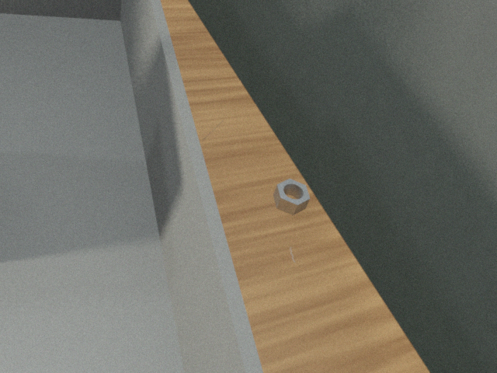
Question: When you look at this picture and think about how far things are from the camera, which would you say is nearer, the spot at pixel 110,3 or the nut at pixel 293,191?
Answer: Closer: the nut at pixel 293,191

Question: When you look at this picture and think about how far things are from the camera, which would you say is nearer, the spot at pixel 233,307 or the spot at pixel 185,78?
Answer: Closer: the spot at pixel 233,307

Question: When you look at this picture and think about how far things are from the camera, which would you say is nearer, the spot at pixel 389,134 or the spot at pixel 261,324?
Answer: Closer: the spot at pixel 261,324

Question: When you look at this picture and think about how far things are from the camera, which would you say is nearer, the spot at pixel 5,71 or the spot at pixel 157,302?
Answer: Closer: the spot at pixel 157,302

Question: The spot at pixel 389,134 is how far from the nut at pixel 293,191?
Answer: Approximately 0.233 meters.

